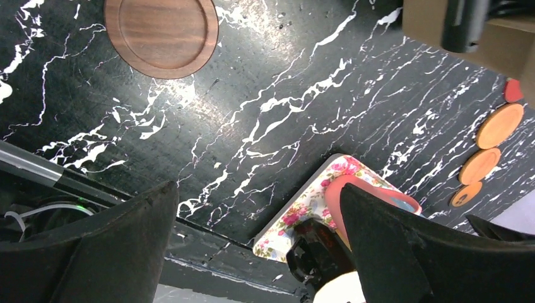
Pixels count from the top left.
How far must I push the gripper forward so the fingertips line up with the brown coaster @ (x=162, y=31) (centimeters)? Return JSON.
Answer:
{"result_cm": 14.3}
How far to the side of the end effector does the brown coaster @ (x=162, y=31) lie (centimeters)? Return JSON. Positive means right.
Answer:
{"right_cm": -8.2}
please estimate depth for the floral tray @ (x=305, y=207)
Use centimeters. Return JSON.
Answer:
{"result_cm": 42.6}
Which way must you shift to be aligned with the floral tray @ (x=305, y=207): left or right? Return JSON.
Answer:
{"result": "right"}
